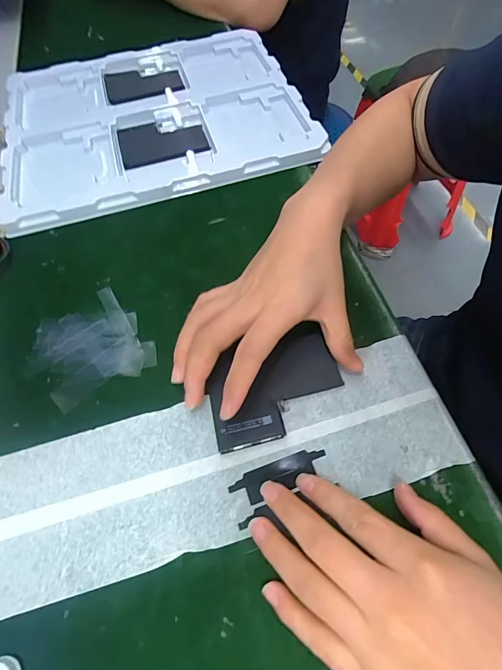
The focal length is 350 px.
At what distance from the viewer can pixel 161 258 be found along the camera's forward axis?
0.309m

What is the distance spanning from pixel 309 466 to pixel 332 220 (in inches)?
6.47

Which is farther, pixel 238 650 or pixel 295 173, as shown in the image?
pixel 295 173

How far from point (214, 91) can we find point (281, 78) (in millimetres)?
79

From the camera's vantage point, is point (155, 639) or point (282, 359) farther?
point (282, 359)

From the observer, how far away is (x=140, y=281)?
30.0cm

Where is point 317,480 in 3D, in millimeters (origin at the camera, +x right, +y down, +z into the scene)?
(40, 85, 200)

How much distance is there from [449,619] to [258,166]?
360mm

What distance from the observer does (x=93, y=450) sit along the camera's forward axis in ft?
0.774

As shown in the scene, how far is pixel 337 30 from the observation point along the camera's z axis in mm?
665

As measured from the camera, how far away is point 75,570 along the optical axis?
0.203 meters

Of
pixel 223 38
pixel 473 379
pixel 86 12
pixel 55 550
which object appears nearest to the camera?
pixel 55 550

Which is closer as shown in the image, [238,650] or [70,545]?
[238,650]

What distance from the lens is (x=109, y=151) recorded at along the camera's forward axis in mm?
385

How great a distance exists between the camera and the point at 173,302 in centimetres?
28.6

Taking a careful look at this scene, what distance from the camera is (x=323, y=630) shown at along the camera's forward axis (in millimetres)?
159

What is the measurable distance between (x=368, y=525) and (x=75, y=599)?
0.532 ft

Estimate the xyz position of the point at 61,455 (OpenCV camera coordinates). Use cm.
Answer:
(-12.0, 7.8, 23.6)

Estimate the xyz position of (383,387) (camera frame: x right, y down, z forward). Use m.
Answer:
(0.091, 0.036, 0.232)

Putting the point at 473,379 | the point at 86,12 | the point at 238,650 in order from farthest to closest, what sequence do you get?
1. the point at 86,12
2. the point at 473,379
3. the point at 238,650

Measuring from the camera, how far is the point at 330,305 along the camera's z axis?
0.782 ft

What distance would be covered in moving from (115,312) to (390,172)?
263mm

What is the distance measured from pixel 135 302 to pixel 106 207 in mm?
113
